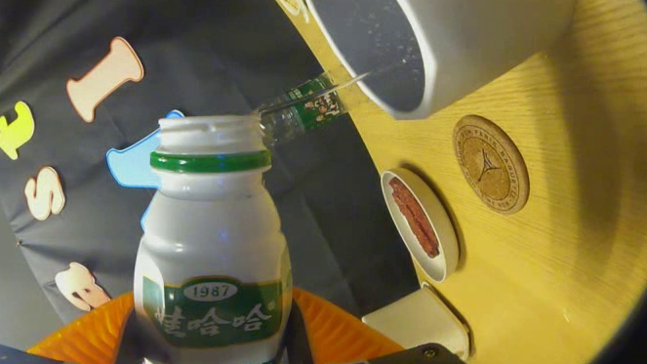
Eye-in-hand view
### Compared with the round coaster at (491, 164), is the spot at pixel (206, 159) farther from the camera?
No.

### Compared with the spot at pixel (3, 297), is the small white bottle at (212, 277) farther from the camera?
No.

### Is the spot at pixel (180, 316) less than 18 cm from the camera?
Yes.

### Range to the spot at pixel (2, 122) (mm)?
I'd say 734 mm.

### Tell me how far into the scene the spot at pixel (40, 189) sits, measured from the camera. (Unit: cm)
Approximately 78.6 cm.

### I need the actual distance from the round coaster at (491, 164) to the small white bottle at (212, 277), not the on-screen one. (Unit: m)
About 0.201 m, straight-line.

